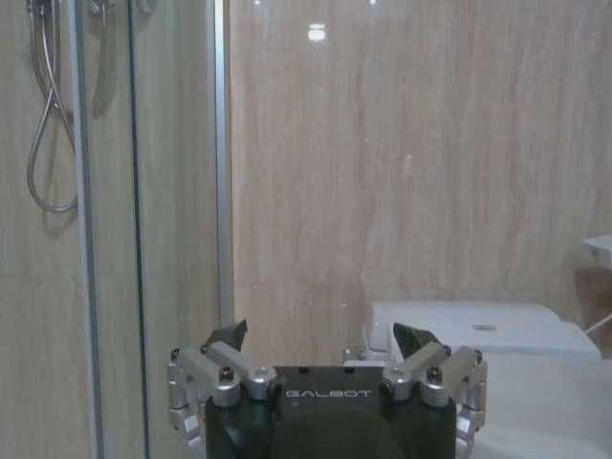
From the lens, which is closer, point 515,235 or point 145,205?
point 145,205

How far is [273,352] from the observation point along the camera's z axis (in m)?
0.865

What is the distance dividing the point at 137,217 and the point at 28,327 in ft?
2.177

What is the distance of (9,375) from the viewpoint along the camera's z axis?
2.930 ft

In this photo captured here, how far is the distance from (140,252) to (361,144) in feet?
1.805

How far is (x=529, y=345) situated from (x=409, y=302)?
265 mm

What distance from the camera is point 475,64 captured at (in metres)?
0.780

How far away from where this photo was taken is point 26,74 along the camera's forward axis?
2.769ft

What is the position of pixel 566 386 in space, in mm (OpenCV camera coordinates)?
(403, 178, 480)

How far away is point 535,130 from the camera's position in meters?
0.785

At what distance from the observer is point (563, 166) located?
787 millimetres

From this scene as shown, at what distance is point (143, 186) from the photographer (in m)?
0.543

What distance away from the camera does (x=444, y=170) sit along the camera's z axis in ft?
2.639

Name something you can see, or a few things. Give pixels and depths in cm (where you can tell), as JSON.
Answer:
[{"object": "glass shower door", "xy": [115, 221]}, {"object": "tiled wall", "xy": [382, 162], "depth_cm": 81.1}]

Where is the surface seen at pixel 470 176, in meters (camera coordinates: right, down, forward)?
(0.422, -0.114, 0.802)

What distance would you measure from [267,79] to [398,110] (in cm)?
34.7

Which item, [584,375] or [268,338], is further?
[268,338]
